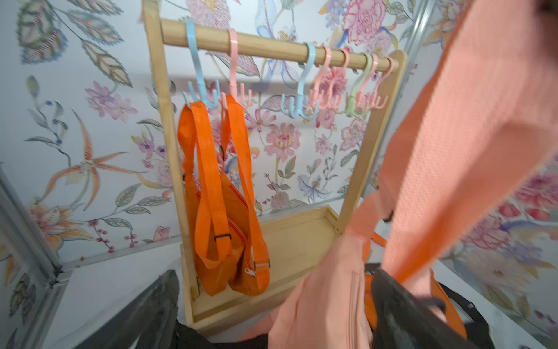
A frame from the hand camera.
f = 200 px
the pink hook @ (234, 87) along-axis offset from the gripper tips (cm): 28
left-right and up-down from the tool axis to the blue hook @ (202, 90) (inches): 5 left, then 2 up
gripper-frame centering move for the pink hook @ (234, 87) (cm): 7 left, then 6 up
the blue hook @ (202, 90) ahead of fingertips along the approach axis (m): 0.27
